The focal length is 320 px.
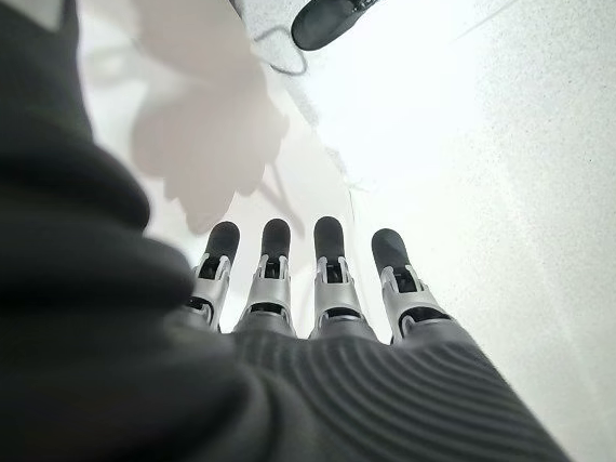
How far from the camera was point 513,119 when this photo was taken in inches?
22.53

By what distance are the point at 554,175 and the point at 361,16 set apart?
433 millimetres

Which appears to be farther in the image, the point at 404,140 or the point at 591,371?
the point at 591,371

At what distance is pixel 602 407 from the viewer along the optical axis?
878 millimetres

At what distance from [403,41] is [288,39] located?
182 millimetres

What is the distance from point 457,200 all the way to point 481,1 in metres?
0.315

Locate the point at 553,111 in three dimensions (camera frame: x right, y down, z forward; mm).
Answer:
(396, -193, 565)

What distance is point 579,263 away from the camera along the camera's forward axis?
69.2 cm

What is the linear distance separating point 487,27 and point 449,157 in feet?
0.649

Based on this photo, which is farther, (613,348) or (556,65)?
(613,348)

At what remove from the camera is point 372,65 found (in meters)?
0.542

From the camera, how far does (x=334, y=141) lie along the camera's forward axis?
60.0 centimetres

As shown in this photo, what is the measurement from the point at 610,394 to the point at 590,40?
0.838 m

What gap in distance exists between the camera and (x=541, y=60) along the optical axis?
53.1cm

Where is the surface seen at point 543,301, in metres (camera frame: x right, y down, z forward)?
(0.496, 0.150, 0.737)

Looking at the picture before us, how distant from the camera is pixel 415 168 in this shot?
61.7cm

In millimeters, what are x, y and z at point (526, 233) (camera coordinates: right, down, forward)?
(417, 5, 666)

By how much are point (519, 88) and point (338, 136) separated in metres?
0.288

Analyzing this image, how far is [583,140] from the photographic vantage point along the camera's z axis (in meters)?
0.583

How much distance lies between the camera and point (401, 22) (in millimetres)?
514

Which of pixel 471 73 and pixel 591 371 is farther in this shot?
pixel 591 371
